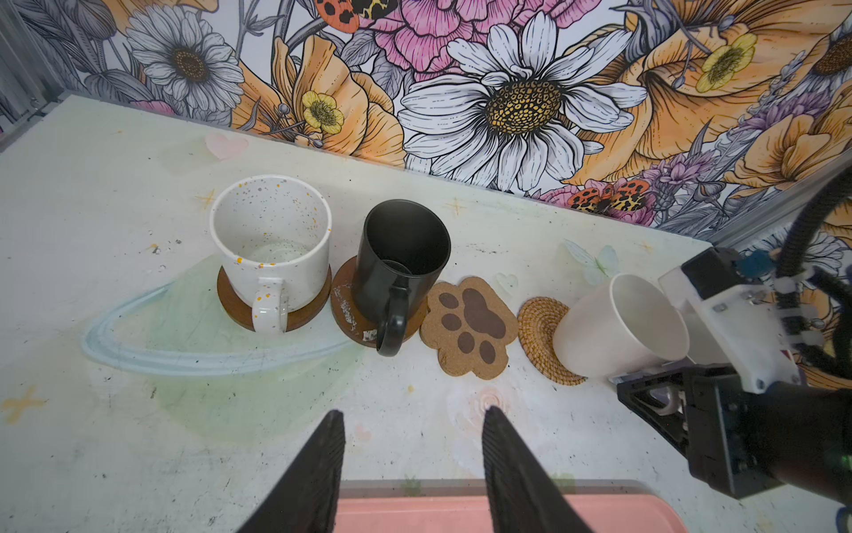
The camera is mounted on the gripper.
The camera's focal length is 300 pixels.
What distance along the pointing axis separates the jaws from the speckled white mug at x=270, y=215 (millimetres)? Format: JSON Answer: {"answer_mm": 214}
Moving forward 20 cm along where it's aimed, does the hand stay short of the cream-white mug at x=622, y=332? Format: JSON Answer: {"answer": false}
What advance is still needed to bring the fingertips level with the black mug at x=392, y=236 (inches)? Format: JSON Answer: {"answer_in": 8.9}
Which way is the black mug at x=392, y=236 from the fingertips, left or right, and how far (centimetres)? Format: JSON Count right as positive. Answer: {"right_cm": -2.1}
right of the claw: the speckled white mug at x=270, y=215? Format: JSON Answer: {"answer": false}
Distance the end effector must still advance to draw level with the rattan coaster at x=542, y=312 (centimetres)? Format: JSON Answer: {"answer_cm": 26.0}
